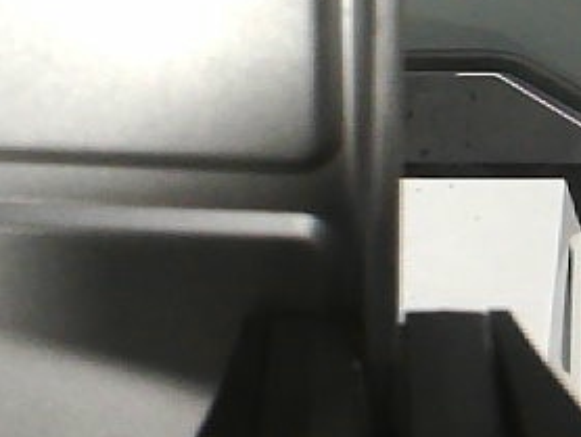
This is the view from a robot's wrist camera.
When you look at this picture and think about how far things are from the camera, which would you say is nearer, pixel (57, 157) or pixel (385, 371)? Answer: It looks like pixel (385, 371) is nearer.
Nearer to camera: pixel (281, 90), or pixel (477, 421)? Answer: Pixel (477, 421) is nearer.
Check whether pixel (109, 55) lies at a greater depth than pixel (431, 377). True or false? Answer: true
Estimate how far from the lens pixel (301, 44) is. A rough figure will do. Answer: Roughly 5 inches from the viewpoint.
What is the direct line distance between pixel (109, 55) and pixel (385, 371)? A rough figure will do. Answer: 2 inches
